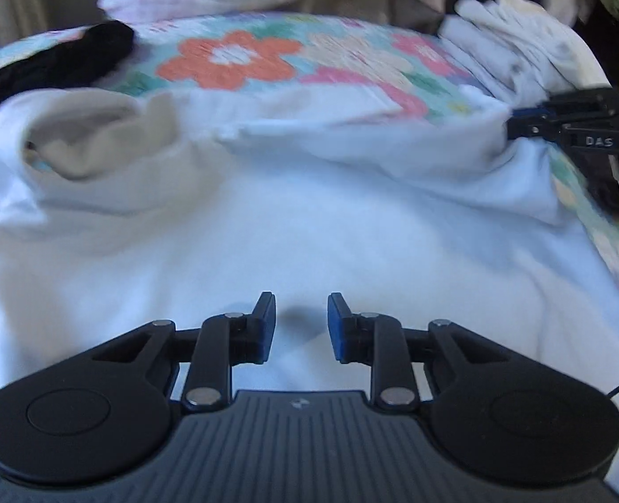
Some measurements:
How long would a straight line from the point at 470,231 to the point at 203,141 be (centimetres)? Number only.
20.9
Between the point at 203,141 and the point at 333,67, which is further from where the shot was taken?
point at 333,67
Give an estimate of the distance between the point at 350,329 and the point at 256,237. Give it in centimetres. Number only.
11.6
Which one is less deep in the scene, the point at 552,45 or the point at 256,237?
point at 256,237
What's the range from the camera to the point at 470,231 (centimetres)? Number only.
23.3
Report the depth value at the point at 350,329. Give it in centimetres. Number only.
10.6
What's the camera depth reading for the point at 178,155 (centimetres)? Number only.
20.2
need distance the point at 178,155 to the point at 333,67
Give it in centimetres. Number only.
25.3
